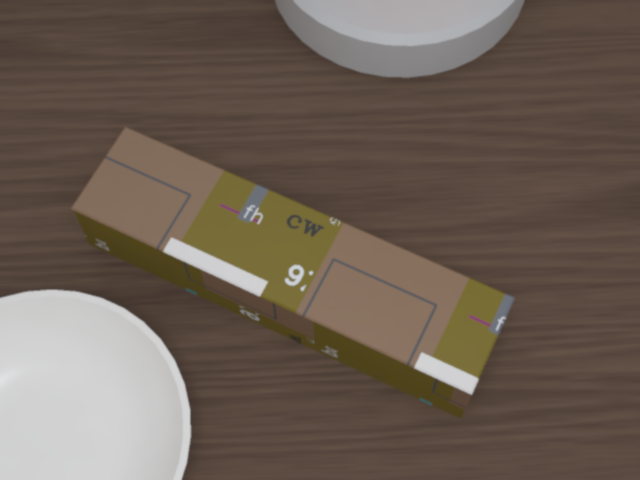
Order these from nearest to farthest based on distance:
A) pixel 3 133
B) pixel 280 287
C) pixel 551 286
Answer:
pixel 280 287 → pixel 551 286 → pixel 3 133

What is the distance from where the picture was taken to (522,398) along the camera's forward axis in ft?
1.474

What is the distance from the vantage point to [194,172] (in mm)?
454

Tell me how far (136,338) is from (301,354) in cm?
7.4

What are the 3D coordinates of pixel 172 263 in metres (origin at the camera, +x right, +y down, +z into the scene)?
(-0.065, 0.010, 0.447)

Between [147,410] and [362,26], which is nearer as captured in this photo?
[147,410]

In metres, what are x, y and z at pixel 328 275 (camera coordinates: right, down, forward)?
(0.004, 0.015, 0.432)

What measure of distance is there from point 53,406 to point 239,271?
103mm

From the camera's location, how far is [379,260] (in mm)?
435

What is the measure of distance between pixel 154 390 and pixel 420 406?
116mm

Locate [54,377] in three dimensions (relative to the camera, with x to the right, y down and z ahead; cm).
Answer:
(-11.8, 6.1, 45.2)

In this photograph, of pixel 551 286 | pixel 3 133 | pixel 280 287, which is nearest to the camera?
pixel 280 287

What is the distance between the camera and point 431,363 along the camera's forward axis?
1.363 feet

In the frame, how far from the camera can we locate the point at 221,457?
440mm

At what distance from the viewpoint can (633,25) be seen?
1.747 ft

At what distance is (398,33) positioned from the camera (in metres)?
0.490

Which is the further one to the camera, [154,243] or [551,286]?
[551,286]

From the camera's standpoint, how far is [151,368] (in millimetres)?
438

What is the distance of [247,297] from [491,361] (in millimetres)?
114

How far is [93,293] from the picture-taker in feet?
1.551

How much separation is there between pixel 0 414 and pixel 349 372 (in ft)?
0.506

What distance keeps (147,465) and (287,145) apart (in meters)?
0.170
